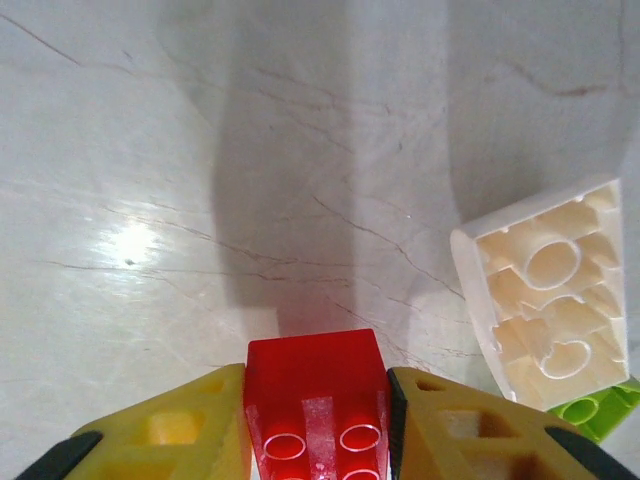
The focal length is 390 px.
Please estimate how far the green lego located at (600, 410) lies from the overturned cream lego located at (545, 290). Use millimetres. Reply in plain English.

Roughly 74 mm in a straight line.

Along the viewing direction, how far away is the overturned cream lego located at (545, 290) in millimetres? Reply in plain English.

Depth: 91 mm.

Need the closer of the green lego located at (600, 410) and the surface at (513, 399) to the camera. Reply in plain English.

Going with the surface at (513, 399).

